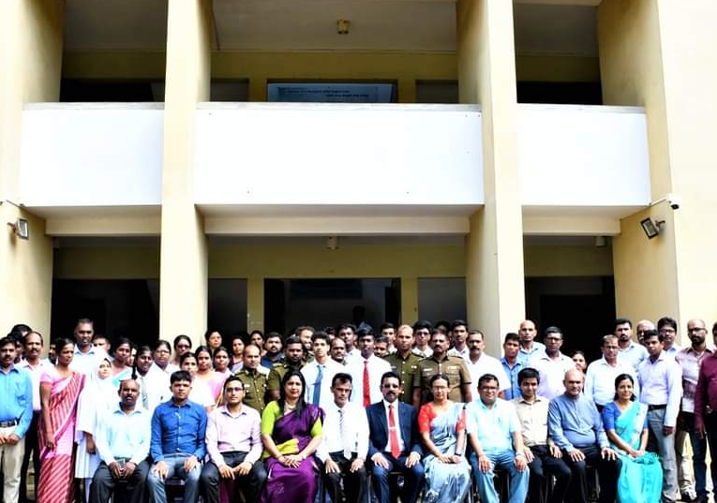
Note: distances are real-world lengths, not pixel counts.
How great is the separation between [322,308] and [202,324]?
3.66m

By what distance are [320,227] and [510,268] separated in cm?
278

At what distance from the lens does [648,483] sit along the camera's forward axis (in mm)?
7641

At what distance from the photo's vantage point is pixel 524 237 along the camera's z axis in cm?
1394

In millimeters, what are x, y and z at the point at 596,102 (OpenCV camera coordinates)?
(4084, -2558, 14944)

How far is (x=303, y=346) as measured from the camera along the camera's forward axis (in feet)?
28.7

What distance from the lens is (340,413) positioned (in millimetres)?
7731

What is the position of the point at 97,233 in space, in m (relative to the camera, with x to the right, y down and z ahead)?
(-3.56, -0.24, 11.80)

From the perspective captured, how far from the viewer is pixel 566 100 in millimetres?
14672

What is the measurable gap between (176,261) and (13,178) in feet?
7.87

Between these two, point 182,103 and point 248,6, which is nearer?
point 182,103

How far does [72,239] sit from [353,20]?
18.7 ft

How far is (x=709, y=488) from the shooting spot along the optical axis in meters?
9.40

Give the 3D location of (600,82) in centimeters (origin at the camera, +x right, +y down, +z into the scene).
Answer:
(414, -289, 1489)

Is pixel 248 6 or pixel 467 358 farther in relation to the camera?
pixel 248 6

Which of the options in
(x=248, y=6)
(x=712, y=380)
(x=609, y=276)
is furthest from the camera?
(x=609, y=276)

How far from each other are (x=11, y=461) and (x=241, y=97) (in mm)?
7996

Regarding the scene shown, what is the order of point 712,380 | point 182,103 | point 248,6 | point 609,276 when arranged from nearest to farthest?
1. point 712,380
2. point 182,103
3. point 248,6
4. point 609,276

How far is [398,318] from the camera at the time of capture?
1463 centimetres

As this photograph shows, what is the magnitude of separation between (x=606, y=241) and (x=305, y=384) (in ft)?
27.2

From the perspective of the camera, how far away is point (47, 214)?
1157cm

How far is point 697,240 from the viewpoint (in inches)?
431
